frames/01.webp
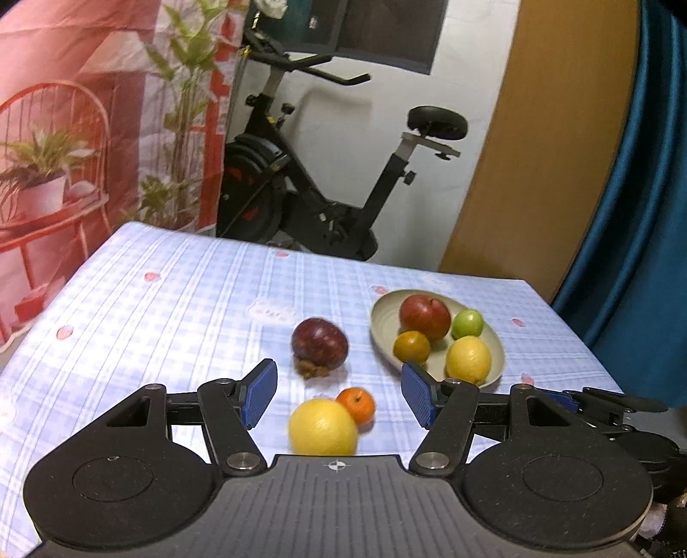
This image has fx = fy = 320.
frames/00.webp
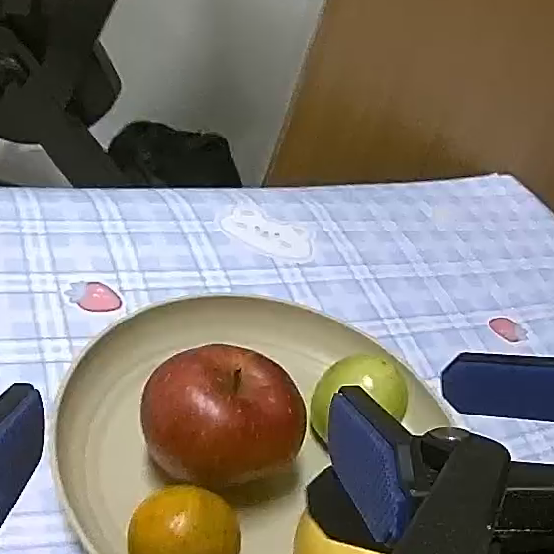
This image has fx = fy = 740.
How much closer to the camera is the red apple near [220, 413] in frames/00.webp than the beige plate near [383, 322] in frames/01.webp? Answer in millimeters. 142 mm.
